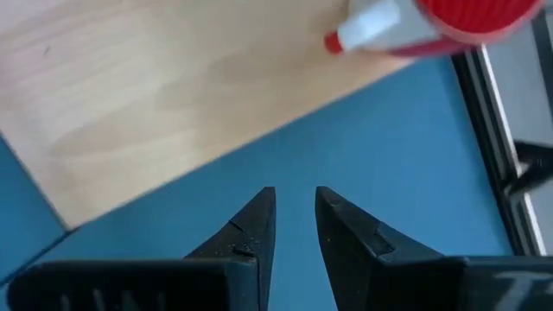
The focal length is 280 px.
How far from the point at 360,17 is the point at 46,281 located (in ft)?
0.574

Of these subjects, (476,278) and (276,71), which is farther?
(276,71)

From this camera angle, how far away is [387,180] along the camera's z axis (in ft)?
1.062

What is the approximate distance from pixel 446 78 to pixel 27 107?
40.1 centimetres

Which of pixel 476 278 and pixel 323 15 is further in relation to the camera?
pixel 323 15

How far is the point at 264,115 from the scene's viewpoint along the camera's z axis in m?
0.246

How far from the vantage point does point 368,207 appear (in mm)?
326

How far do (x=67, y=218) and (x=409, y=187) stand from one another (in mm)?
351

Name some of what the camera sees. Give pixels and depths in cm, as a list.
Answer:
- red mug (471, 15): 15.8 cm

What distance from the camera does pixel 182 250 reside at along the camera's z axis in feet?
0.995

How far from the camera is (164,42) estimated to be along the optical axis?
225mm

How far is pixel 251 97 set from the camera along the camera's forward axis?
0.242 meters

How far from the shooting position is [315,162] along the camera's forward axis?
30.7 cm

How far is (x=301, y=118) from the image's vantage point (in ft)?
0.967

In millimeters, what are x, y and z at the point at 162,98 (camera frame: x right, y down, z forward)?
(-94, -49, 232)

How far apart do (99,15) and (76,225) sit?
0.176m

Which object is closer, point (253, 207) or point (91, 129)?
point (253, 207)

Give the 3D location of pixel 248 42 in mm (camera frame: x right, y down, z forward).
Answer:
(-22, -95, 233)
